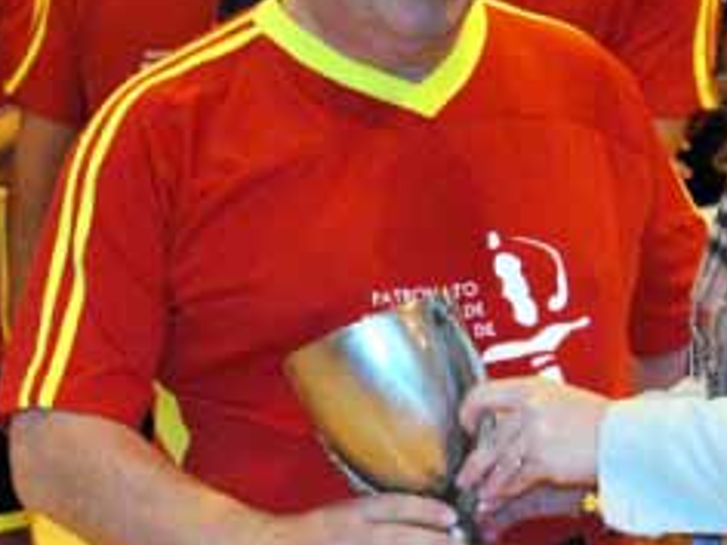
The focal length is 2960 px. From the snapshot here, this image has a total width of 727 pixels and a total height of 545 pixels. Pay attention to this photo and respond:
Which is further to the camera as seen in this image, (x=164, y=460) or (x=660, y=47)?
(x=660, y=47)

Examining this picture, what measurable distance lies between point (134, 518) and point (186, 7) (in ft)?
8.06

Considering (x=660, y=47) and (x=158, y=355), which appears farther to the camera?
(x=660, y=47)

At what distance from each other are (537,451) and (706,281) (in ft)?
1.05

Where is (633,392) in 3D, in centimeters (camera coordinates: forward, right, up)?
(307, 28, -12)

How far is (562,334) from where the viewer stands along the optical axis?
2.80 meters

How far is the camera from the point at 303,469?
2.72 meters

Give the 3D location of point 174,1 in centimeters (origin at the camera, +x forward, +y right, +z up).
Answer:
(495, -32, 45)

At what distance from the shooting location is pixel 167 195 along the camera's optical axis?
2.69 meters

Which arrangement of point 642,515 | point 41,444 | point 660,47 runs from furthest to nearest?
point 660,47
point 41,444
point 642,515

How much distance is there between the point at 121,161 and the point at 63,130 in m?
2.24

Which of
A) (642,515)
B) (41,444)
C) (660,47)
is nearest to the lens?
(642,515)

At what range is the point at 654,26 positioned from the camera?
4.78 meters

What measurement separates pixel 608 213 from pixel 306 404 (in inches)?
22.7

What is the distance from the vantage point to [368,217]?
2.72 metres

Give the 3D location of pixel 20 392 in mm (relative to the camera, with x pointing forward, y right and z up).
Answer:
(2662, -304, -106)

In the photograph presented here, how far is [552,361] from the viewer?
110 inches

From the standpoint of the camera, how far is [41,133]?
16.1ft

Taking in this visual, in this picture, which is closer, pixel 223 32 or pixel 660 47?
pixel 223 32

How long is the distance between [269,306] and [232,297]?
0.11 ft

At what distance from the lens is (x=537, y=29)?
296cm

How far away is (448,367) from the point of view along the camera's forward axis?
237cm

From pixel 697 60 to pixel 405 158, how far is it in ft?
6.96
